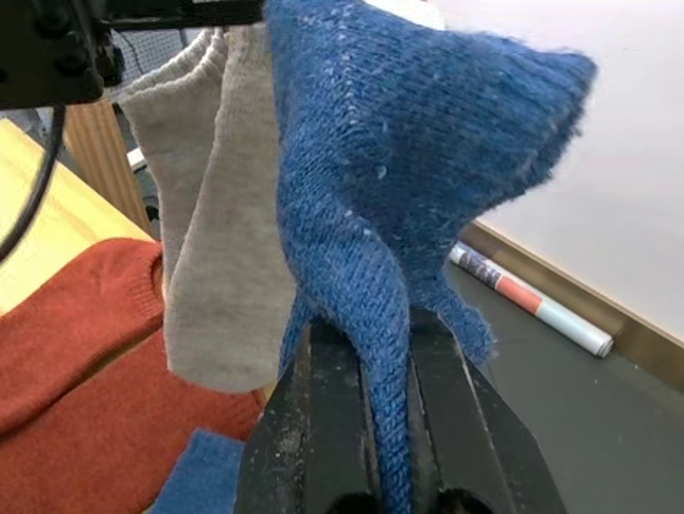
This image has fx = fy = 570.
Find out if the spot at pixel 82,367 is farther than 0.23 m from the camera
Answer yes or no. Yes.
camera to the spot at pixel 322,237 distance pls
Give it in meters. 0.083 m.
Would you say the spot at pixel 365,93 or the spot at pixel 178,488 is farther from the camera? The spot at pixel 178,488.
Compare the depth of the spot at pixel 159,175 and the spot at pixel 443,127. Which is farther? The spot at pixel 159,175.
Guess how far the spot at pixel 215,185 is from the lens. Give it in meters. 0.199 m.
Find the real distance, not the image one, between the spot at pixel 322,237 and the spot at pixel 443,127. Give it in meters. 0.024 m.
